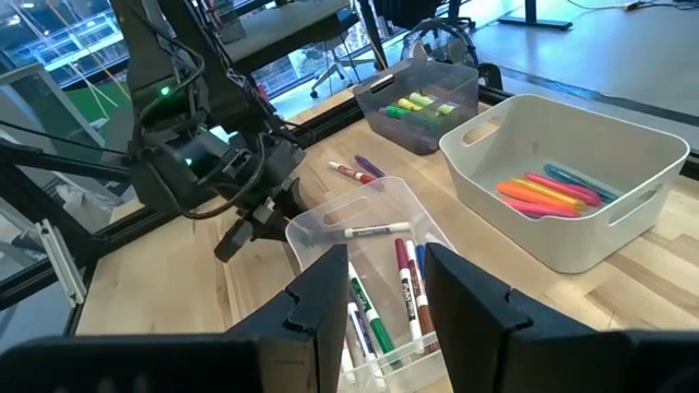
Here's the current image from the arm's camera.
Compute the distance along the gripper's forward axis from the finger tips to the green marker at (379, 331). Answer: 6.8 in.
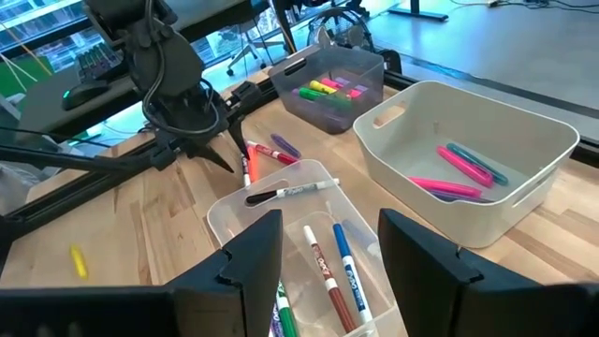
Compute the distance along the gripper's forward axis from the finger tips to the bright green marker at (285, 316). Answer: 5.0 in.
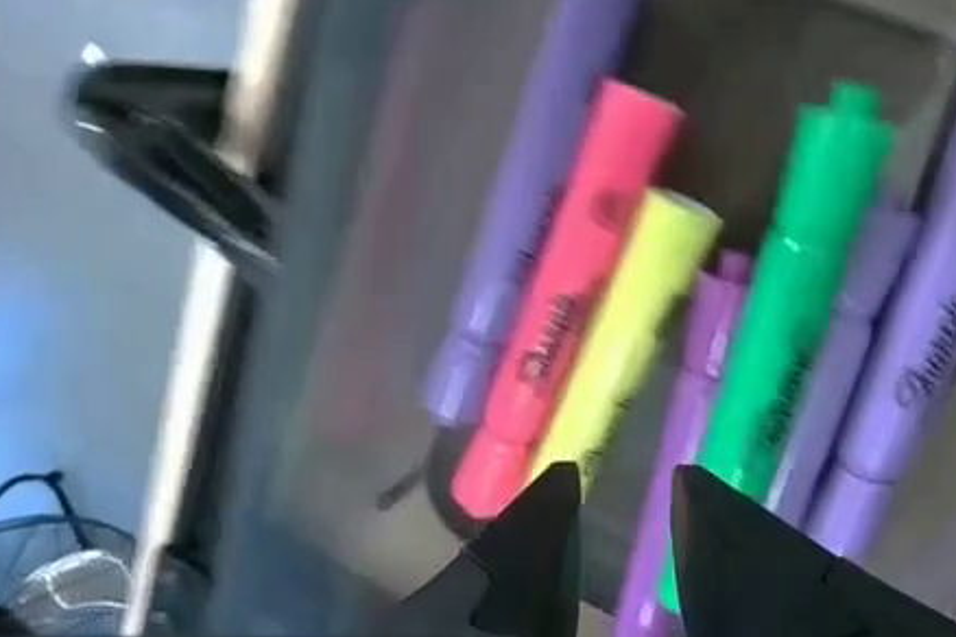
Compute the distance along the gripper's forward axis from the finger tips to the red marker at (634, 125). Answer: 2.6 in.
